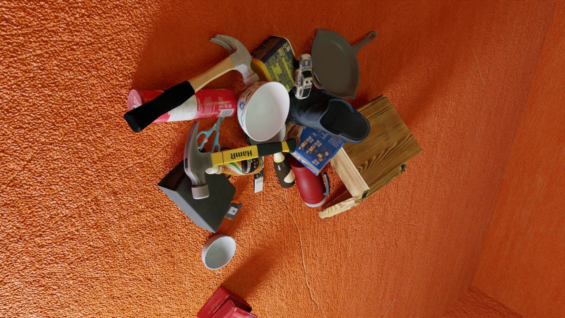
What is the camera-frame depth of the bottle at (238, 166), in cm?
101.5
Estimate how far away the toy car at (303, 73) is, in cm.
101.2
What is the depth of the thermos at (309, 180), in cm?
124.7
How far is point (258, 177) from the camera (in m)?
1.15
